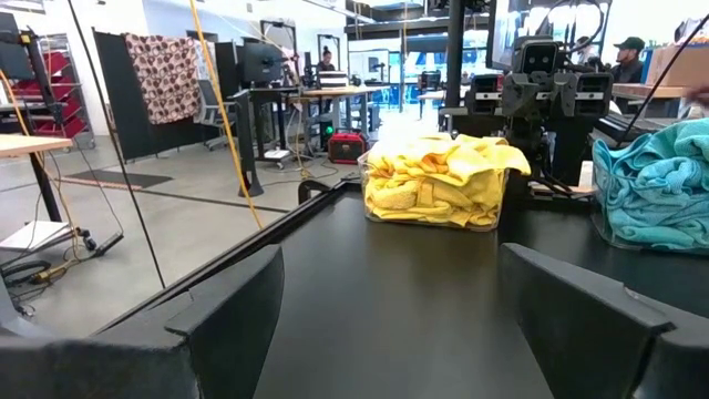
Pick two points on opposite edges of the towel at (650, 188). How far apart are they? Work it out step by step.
Physical size ≈ 16.6 cm
Edges: (650, 134), (650, 245)
Size in the image = 245 − 134 = 111 px
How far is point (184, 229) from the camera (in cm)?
276.8
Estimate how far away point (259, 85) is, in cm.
444.8
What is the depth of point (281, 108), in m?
4.862
